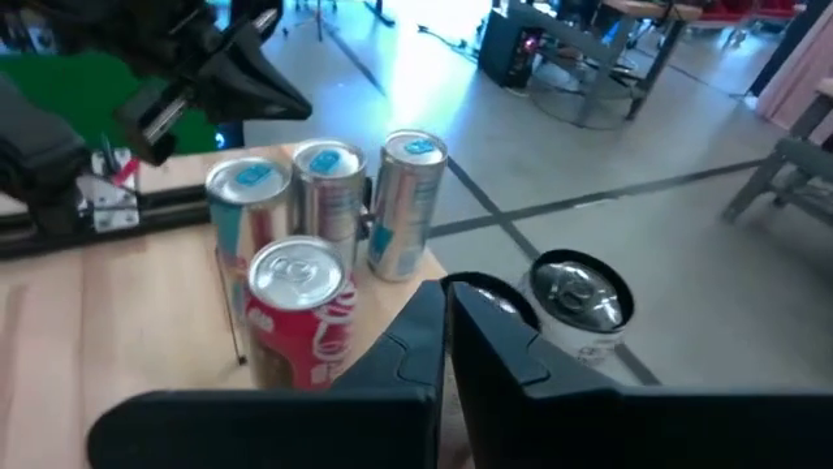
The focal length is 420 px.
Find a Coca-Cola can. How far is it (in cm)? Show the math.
Location: (302, 287)
Edge pixels: (246, 312), (353, 312)
Size in the image = 353 − 246 = 107 px
Actual size ≈ 5.7 cm
Distance = focal length × actual size ÷ size in the image = 420 × 5.7 ÷ 107 = 22.4 cm
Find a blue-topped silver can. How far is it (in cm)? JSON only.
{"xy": [414, 154], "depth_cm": 32.9}
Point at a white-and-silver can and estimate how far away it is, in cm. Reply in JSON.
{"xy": [574, 288], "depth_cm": 21.3}
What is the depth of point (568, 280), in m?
0.218
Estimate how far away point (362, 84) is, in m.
3.168
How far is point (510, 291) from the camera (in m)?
0.205
